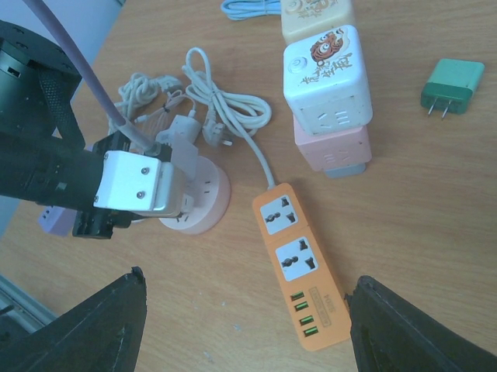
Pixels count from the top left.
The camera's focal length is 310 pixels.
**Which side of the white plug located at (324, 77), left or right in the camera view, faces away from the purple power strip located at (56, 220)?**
Right

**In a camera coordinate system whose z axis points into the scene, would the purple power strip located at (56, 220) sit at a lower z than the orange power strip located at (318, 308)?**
No

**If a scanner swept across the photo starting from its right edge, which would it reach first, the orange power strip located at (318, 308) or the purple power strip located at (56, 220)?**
The orange power strip

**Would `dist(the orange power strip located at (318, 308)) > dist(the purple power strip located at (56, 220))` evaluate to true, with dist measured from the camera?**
No

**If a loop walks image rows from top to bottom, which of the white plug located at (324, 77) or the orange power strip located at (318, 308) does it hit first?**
The white plug

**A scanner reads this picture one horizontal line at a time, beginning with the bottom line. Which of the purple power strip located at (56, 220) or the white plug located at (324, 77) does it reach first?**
The purple power strip

